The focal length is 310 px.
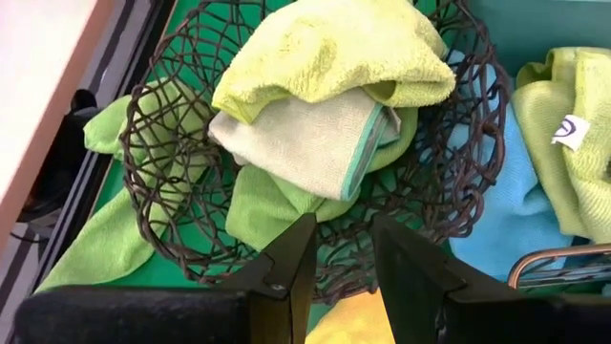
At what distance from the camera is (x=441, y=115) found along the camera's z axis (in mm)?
283

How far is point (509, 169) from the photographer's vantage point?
0.226 m

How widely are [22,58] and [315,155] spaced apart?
539mm

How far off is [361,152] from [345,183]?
1.06 inches

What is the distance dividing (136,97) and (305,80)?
16.5 centimetres

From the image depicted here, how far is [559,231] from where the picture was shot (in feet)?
0.739

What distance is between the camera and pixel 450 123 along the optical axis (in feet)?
0.898

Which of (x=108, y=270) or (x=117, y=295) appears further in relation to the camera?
(x=108, y=270)

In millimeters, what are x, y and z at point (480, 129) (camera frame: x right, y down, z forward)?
(120, -31, 213)

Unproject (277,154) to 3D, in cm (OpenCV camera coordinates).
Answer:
(-2.6, -1.7, 26.2)

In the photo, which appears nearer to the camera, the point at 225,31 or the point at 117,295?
the point at 117,295

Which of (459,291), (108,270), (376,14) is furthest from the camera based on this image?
(108,270)

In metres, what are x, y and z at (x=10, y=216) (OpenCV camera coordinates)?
(-0.394, 0.055, 0.404)

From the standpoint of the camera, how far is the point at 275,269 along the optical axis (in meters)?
0.066

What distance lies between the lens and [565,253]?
0.162 metres

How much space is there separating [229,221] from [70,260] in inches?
8.10

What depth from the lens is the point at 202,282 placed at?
214mm

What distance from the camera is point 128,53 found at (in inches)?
17.50

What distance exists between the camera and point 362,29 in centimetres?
22.5

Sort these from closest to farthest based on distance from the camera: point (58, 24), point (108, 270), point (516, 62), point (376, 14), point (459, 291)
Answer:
1. point (459, 291)
2. point (376, 14)
3. point (516, 62)
4. point (108, 270)
5. point (58, 24)

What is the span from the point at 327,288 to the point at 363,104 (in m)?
0.138
